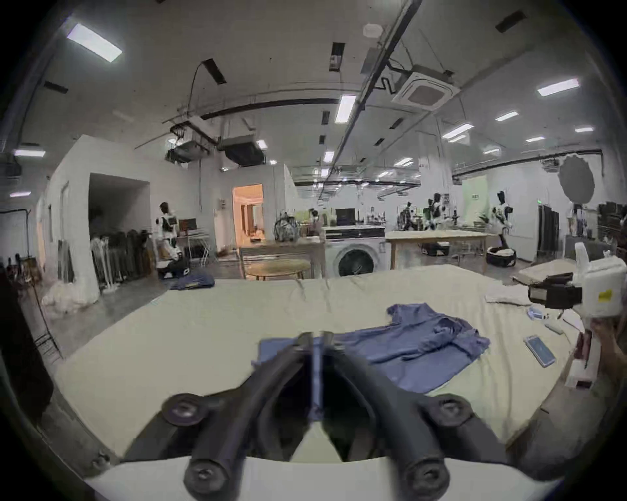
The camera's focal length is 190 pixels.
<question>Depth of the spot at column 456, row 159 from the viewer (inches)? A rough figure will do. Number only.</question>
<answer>210</answer>
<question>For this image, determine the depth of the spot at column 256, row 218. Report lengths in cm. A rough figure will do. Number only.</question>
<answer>677</answer>
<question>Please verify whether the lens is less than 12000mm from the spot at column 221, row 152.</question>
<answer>yes</answer>
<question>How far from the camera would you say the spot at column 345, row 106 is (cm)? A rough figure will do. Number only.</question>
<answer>320</answer>
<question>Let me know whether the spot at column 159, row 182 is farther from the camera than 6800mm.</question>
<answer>no</answer>
